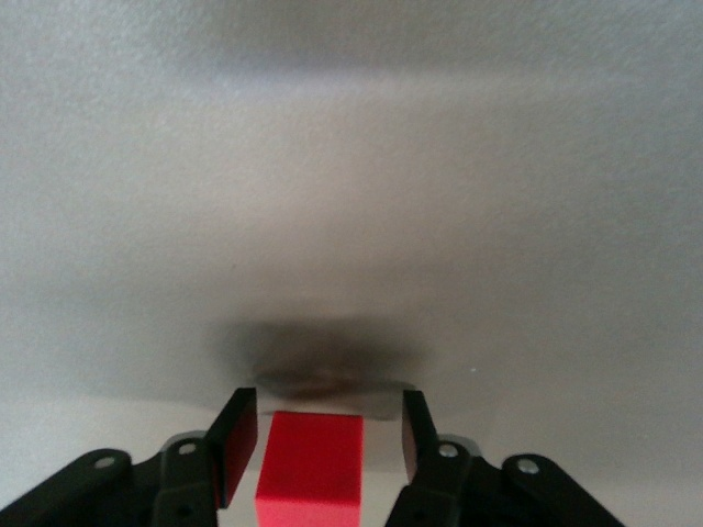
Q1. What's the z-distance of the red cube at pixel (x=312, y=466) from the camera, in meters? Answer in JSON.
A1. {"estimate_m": 0.136}

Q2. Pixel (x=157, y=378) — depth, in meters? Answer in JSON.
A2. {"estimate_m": 0.154}

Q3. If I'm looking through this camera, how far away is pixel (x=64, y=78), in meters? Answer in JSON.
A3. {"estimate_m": 0.101}

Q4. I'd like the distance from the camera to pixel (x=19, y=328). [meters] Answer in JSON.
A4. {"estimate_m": 0.144}

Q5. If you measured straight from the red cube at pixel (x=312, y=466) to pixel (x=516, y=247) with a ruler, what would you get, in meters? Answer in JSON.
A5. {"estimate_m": 0.093}

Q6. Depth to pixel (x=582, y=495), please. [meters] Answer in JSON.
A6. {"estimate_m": 0.095}

